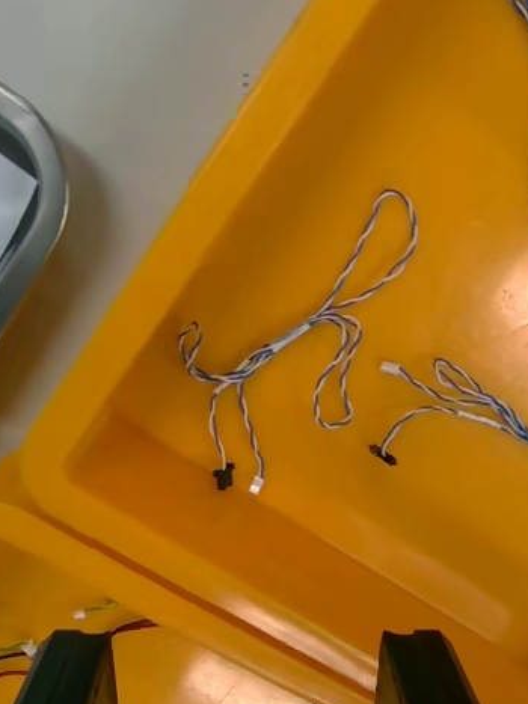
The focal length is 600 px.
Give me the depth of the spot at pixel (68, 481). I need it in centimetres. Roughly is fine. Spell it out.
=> Twenty-one centimetres.
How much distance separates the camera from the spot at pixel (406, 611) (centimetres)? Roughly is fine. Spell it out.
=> Thirty centimetres.
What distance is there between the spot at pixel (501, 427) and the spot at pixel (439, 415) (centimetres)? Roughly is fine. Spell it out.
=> Three centimetres.
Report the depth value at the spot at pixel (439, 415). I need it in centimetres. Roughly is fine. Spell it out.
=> Twenty-eight centimetres.
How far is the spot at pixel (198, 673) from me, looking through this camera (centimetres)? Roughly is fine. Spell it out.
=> Thirty-two centimetres.
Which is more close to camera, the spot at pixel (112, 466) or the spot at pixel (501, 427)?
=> The spot at pixel (112, 466).
